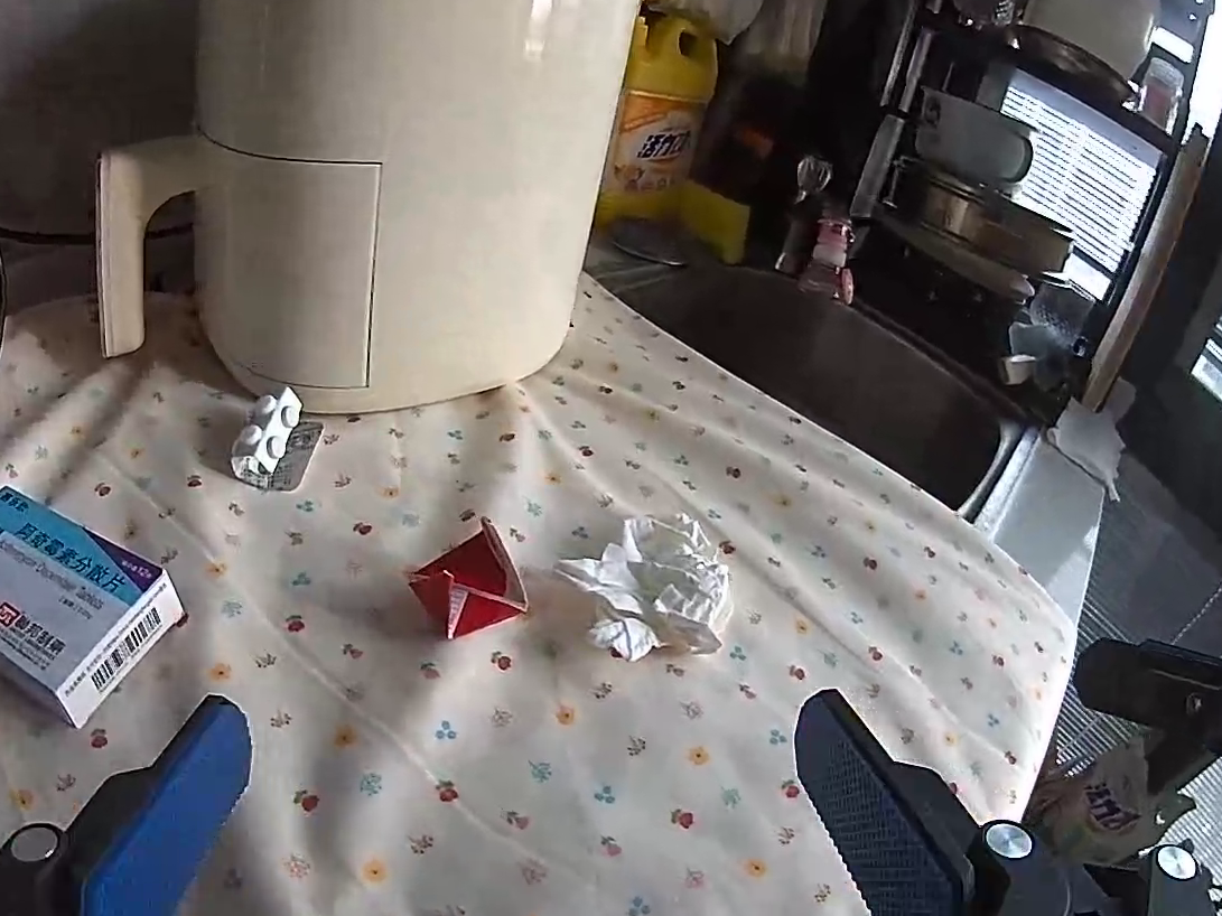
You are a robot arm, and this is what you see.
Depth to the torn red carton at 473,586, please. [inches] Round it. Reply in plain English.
In camera coordinates, the torn red carton at 473,586 has a depth of 10 inches.

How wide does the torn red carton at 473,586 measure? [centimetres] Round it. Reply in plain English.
The width across the torn red carton at 473,586 works out to 4 centimetres.

